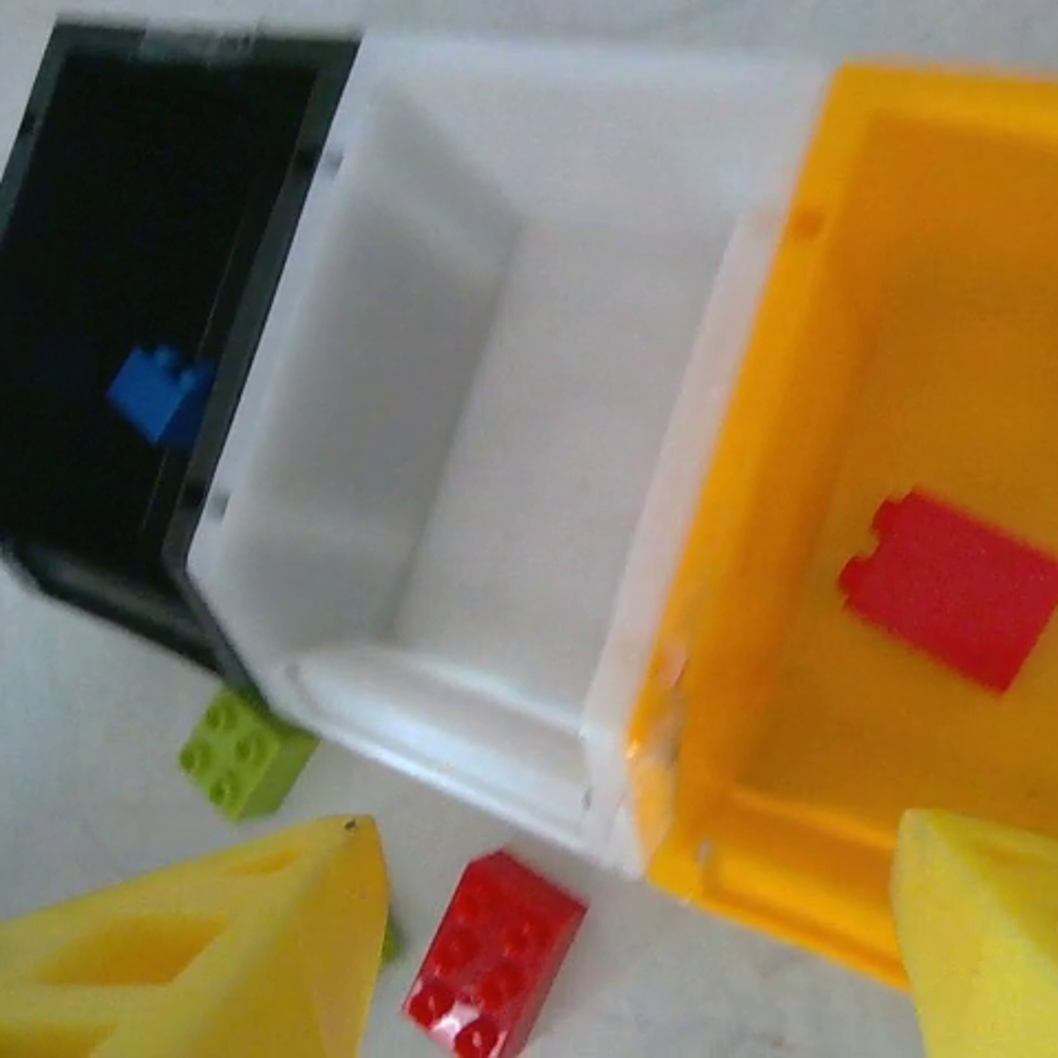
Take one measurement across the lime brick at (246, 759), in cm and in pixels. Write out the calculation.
Real span ≈ 3.7 cm
Opposite edges: (197, 722), (288, 791)
Span in pixels = sqrt((288 - 197)^2 + (791 - 722)^2) = 114 px
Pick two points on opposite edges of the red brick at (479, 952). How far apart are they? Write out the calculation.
Real span ≈ 3.4 cm
Opposite edges: (437, 933), (551, 986)
Span in pixels = sqrt((551 - 437)^2 + (986 - 933)^2) = 126 px
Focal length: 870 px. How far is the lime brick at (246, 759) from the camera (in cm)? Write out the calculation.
Depth = focal length * real span / span in pixels = 870 * 3.7 / 114 = 28.2 cm
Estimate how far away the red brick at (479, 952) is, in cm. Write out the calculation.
Depth = focal length * real span / span in pixels = 870 * 3.4 / 126 = 23.5 cm
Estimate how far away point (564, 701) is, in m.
0.255
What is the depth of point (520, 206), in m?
0.262
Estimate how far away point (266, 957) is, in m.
0.066
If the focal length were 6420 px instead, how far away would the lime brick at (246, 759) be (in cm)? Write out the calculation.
Depth = focal length * real span / span in pixels = 6420 * 3.7 / 114 = 208.4 cm
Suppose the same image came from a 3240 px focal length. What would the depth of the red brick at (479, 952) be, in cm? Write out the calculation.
Depth = focal length * real span / span in pixels = 3240 * 3.4 / 126 = 87.4 cm
